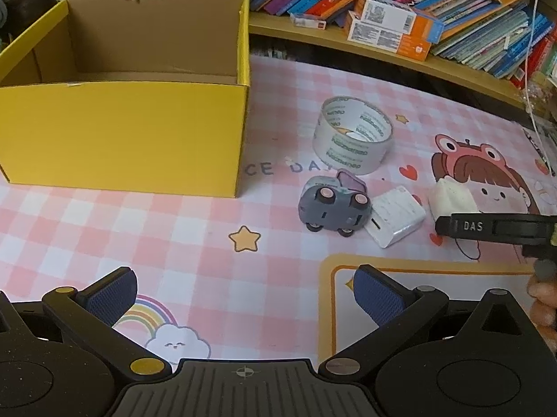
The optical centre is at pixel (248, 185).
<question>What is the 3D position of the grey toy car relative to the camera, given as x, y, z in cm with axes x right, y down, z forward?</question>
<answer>(6.8, 1.2, 26.2)</answer>
